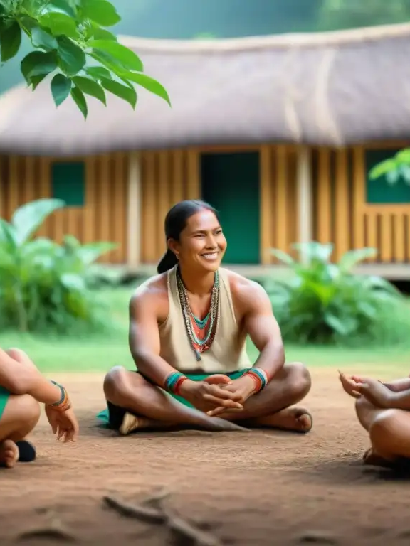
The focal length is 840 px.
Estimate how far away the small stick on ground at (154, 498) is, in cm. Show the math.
Opposite edges: (162, 487), (151, 506)
True span: about 7.3 cm
Apparent span = sqrt((162 - 151)^2 + (506 - 487)^2) = 22 px
Distance from the camera = focal length * true span / apparent span = 840 * 7.3 / 22 = 278.7 cm
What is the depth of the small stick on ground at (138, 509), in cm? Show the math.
Opposite edges: (103, 501), (166, 518)
True span: about 19.8 cm
Apparent span = sqrt((166 - 103)^2 + (518 - 501)^2) = 65 px
Distance from the camera = focal length * true span / apparent span = 840 * 19.8 / 65 = 255.9 cm
